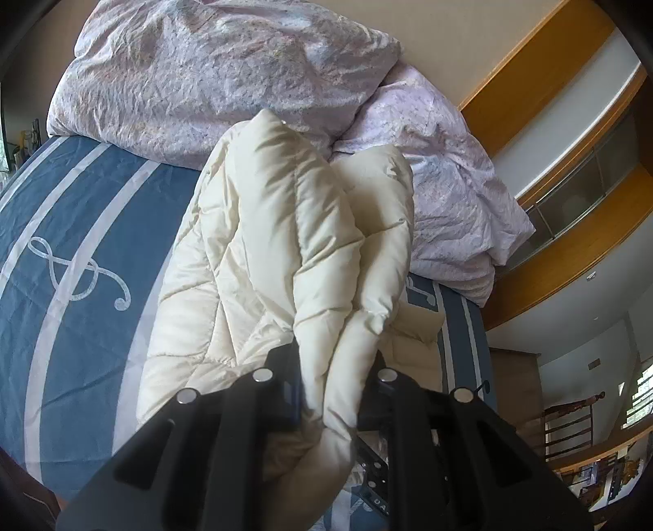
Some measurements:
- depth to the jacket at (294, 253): 0.097 m
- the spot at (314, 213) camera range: 0.096 m
